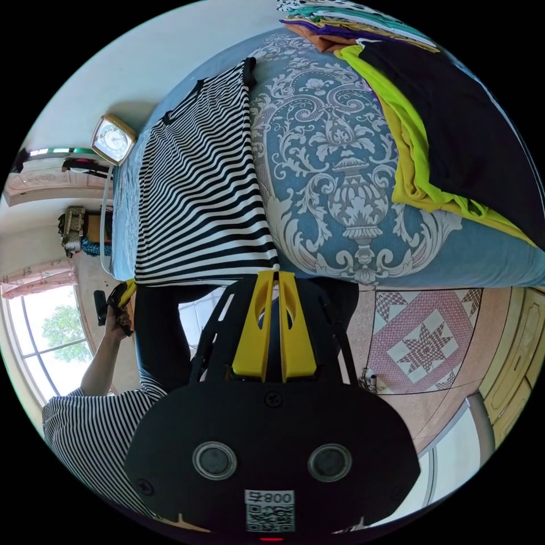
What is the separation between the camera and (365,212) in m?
0.201

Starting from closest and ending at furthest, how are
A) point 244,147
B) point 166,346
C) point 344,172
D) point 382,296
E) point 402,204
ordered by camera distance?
1. point 402,204
2. point 344,172
3. point 244,147
4. point 166,346
5. point 382,296

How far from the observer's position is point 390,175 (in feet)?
0.577

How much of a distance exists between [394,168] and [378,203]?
2.74 inches

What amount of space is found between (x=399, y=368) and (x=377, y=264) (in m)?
1.089

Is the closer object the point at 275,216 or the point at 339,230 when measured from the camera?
the point at 339,230

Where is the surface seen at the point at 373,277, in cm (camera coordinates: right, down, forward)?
(16.2, 0.1, 23.1)

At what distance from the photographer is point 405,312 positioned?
73.1 centimetres

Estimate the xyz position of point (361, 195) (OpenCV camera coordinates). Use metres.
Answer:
(0.132, -0.123, 0.201)

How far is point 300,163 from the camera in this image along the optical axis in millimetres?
238

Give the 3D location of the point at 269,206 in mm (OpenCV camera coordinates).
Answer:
(-8, -126, 270)

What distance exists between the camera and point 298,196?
246 mm

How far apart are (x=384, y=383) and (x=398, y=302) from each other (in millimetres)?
611

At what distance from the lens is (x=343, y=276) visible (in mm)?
245

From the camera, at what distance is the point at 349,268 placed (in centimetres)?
23.0

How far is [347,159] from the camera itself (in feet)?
0.663

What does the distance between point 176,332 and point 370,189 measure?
74.3 cm

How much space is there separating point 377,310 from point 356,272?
77.8 cm

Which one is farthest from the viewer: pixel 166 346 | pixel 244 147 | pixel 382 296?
pixel 382 296

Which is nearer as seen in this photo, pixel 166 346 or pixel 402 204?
pixel 402 204

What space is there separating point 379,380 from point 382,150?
50.00 inches

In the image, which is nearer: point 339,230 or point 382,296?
point 339,230

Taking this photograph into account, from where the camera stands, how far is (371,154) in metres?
0.182
